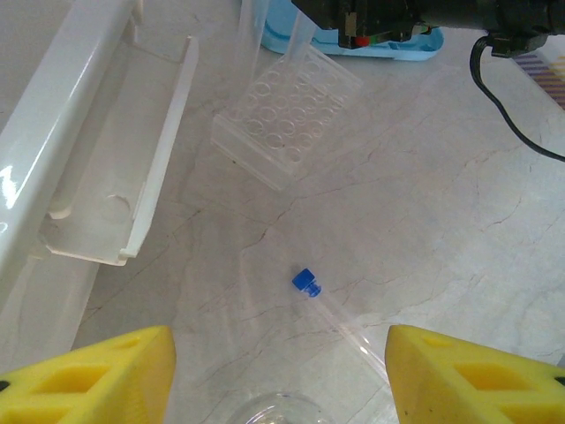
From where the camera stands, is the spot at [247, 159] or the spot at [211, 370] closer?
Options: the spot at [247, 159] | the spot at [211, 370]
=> the spot at [211, 370]
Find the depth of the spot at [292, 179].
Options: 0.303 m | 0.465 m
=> 0.303 m
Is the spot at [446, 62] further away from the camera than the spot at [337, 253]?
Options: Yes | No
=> Yes
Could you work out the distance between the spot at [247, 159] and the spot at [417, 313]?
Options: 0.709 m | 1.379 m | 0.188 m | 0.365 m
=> 0.188 m
